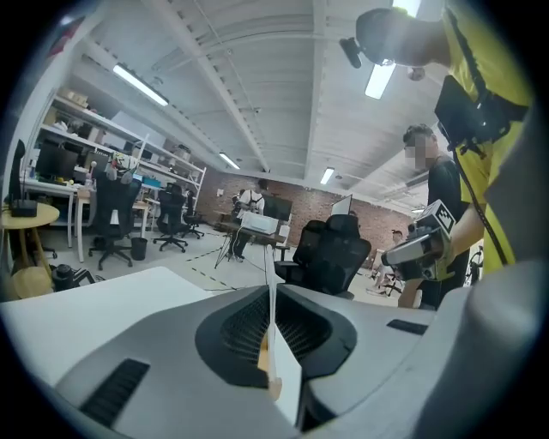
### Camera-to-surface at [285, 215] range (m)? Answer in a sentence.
Relative to the camera, the surface at [285, 215] sits at a depth of 4.47 m.

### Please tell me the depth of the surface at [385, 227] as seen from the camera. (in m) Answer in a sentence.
The depth of the surface at [385, 227] is 4.26 m.

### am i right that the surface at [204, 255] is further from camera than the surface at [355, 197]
No.

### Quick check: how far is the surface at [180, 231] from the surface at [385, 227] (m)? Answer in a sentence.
A straight line from the surface at [180, 231] to the surface at [385, 227] would be 6.48 m long.

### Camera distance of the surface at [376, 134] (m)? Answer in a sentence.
Along the camera's viewing axis, the surface at [376, 134] is 1.76 m out.

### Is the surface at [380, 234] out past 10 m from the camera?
No.

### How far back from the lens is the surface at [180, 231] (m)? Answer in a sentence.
Judging by eye, the surface at [180, 231] is 2.01 m from the camera.

